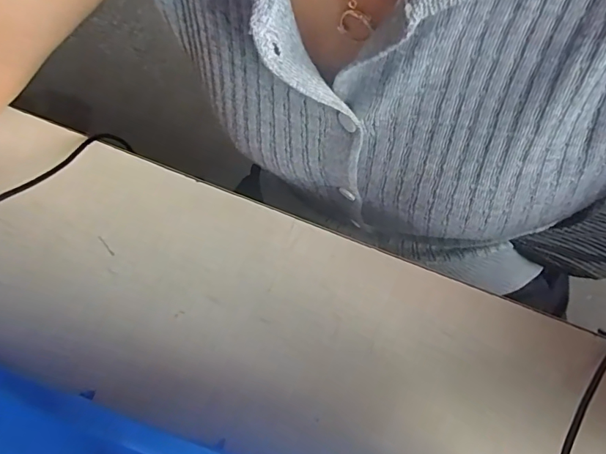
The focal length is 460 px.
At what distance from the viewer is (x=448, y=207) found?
0.758 feet

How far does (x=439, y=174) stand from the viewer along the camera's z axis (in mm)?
220

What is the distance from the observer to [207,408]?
257 mm

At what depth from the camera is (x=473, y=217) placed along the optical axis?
0.231m

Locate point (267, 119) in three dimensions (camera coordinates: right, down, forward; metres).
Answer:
(-0.019, -0.059, 0.248)

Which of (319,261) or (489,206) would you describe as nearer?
(489,206)

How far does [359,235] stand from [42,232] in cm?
23.2

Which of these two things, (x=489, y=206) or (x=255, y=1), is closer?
(x=255, y=1)

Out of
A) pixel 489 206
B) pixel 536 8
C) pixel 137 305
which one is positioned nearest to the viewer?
pixel 536 8

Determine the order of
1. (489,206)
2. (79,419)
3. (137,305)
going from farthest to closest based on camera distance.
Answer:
(137,305) > (79,419) > (489,206)

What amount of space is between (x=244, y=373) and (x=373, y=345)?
7.6 cm

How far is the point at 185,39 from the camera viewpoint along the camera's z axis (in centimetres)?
25.3

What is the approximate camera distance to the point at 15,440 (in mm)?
259

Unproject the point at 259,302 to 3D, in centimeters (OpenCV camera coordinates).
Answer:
(-2.6, 4.6, 27.8)

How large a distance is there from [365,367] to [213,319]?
0.311 ft

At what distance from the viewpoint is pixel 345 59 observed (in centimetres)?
20.1

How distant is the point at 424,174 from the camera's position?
0.739ft

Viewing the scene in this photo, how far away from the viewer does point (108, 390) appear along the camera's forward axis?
264mm

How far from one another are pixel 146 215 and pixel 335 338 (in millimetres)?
149

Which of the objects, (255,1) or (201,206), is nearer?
(255,1)

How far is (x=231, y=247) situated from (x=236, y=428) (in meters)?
0.107

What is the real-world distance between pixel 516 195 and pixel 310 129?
10.7 centimetres

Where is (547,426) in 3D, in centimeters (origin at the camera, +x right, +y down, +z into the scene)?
(13.0, 10.6, 24.1)
